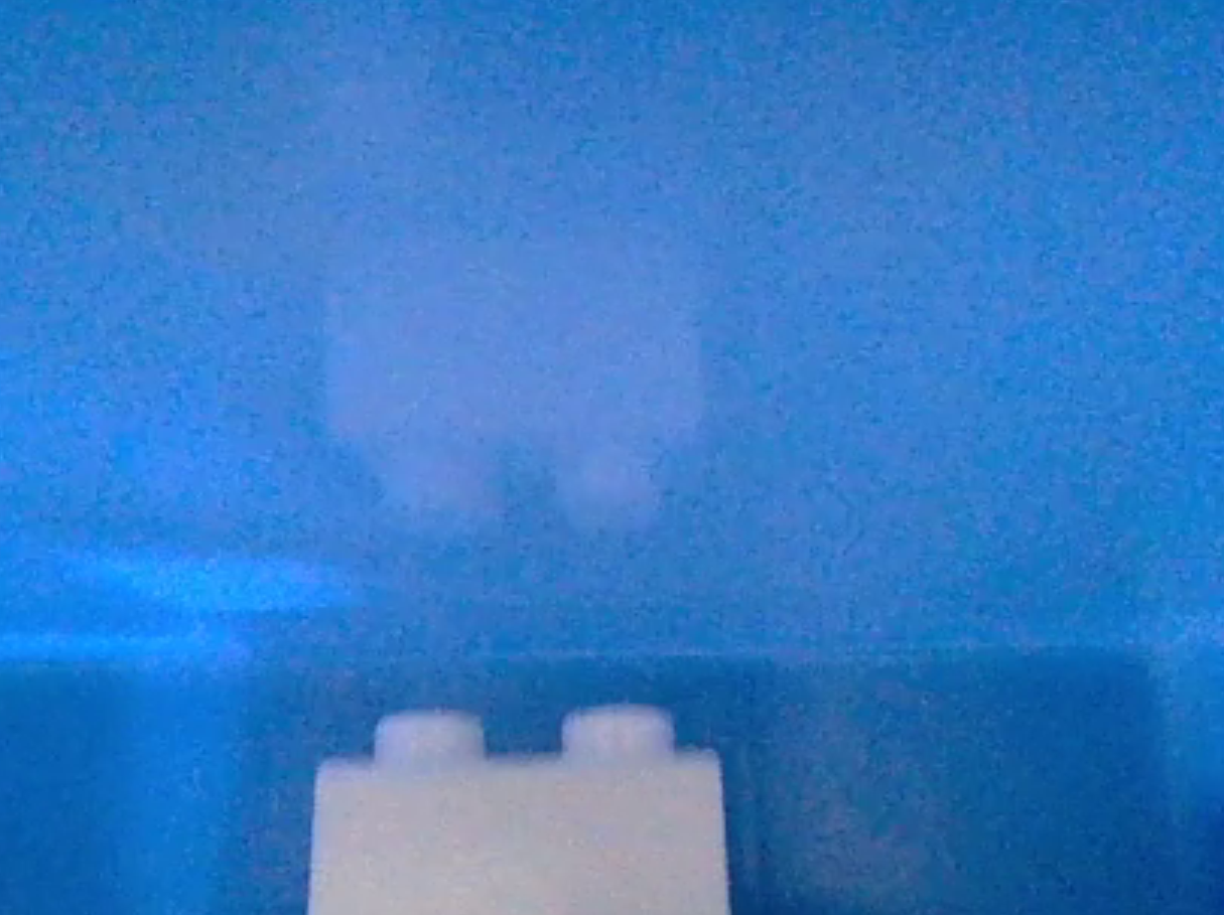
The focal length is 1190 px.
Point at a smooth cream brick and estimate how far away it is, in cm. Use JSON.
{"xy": [518, 877], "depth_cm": 9.7}
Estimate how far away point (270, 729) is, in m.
0.126
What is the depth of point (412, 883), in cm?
9.8
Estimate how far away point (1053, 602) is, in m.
0.110
